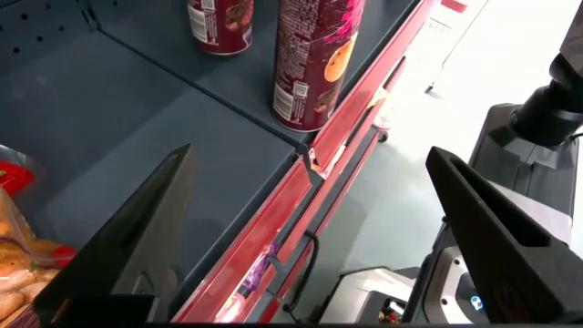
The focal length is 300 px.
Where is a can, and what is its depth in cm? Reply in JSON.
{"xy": [319, 24], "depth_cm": 21.7}
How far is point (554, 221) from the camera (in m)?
0.43
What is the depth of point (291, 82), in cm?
25.7
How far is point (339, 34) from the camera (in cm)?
22.6
